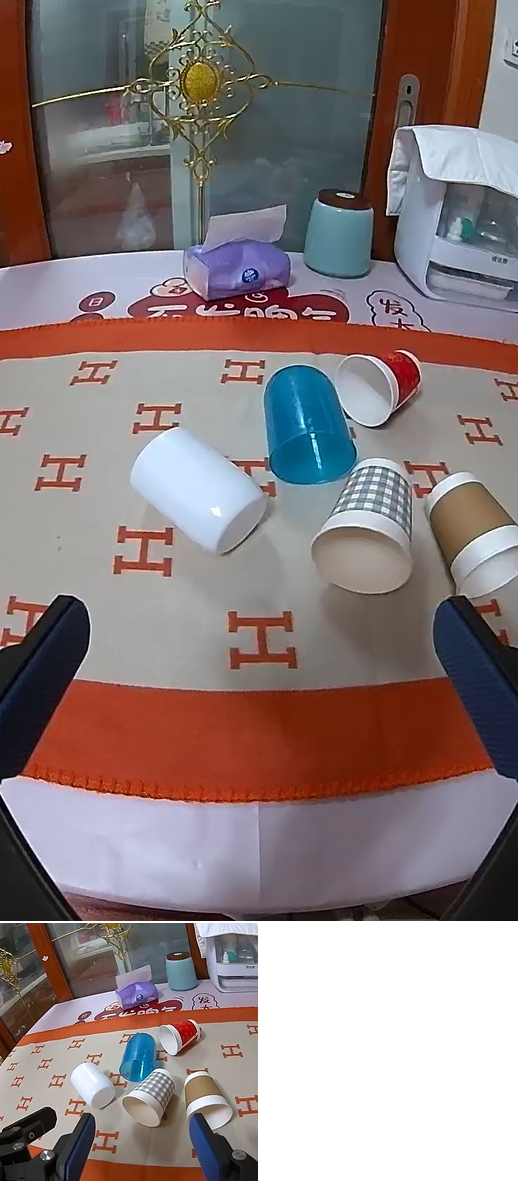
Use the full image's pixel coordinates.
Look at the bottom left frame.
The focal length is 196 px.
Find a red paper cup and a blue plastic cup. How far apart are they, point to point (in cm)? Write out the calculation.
Red paper cup: pixel (178, 1036), depth ≈ 40.6 cm
Blue plastic cup: pixel (138, 1057), depth ≈ 38.3 cm
Gap across the image ≈ 9.5 cm
Depth gap = 40.6 - 38.3 = 2.3 cm
Total distance = sqrt(gap across the image^2 + depth gap^2) = sqrt(9.5^2 + 2.3^2) = 9.8 cm
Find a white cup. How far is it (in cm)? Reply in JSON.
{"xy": [92, 1084], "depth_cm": 36.3}
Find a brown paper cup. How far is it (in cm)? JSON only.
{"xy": [206, 1099], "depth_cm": 26.9}
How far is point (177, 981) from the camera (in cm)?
66.5
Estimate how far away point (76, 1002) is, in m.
0.858
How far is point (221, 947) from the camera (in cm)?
50.9
